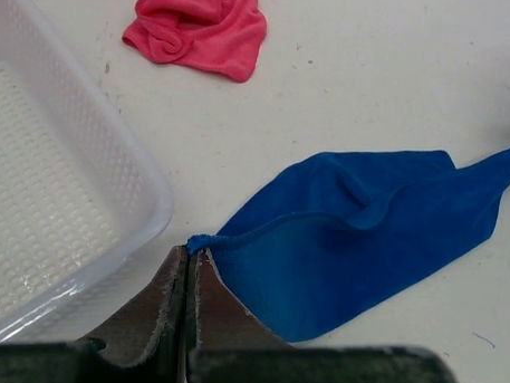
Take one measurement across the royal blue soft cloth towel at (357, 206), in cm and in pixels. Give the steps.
Actual size ≈ 16.3 cm
Edges: (327, 153), (403, 288)
Size in the image = √((403 - 327)² + (288 - 153)²) = 155 px
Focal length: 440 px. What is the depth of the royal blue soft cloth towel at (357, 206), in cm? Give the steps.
Depth = focal length × actual size / size in the image = 440 × 16.3 / 155 = 46.3 cm
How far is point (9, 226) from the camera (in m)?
0.421
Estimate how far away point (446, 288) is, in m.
0.445
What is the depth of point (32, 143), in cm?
46.2
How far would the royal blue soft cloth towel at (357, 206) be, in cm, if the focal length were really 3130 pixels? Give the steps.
Depth = focal length × actual size / size in the image = 3130 × 16.3 / 155 = 329.2 cm
